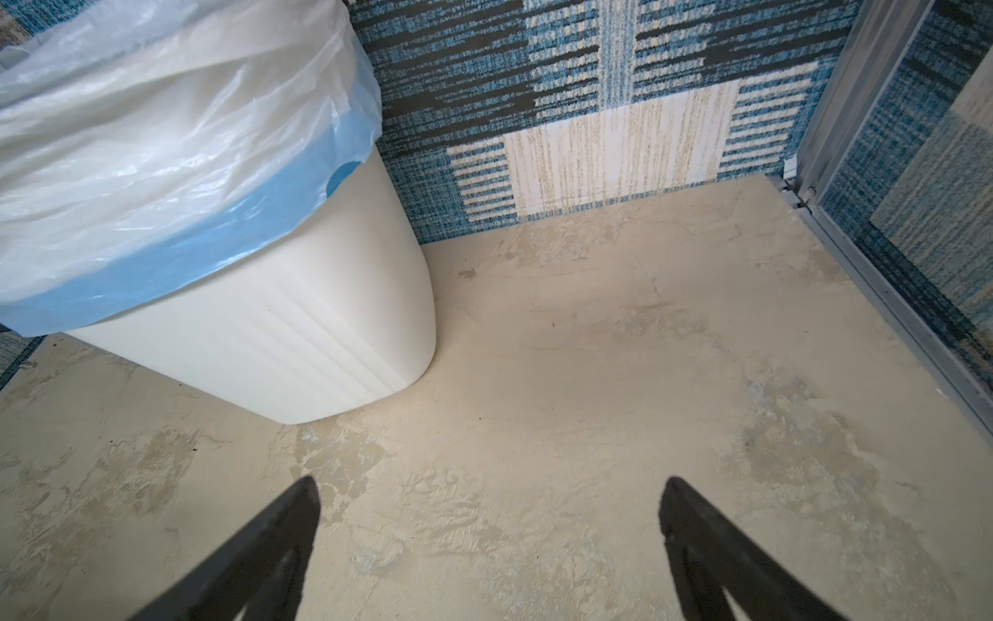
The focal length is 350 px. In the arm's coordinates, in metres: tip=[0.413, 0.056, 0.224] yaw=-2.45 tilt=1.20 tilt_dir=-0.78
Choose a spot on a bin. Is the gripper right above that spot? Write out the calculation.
Bin: at (301, 344)
Spot straight below the gripper: (557, 583)
Error right in the picture: about -0.157 m
Error up in the picture: about 0.124 m
Picture right, in the arm's axes = (cos(yaw), sin(yaw)) = (cos(-2.45), sin(-2.45)) = (-0.770, -0.638)
Picture up, in the arm's axes = (-sin(yaw), cos(yaw)) = (0.638, -0.770)
Move = error right * picture right + error up * picture up = -0.157 * (-0.770, -0.638) + 0.124 * (0.638, -0.770) = (0.200, 0.005) m
Target = tip + move = (0.413, 0.056) + (0.200, 0.005) = (0.613, 0.061) m
Distance to move = sqrt(0.200^2 + 0.005^2) = 0.200 m
Lined up (within 0.02 m)? 0.200 >= 0.02, so no
